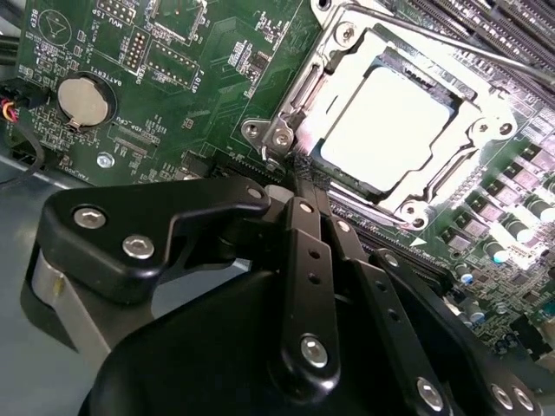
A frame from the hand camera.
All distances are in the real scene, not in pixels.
What's the spatial distance between point (212, 113) and point (187, 376)?
Answer:
About 11.3cm
How far is point (257, 189) to point (495, 278)?
Answer:
About 15.5cm
Point (112, 127) — depth?
Answer:
About 15.0cm
What is the distance between the camera and point (257, 189)?
Answer:
About 11.6cm
Distance of point (229, 289) from the lens?
Answer:
About 7.8cm
Distance from point (368, 230) to point (112, 127)?
Answer:
About 13.0cm
Is point (495, 278) at less than 35cm from the camera?
Answer:
Yep
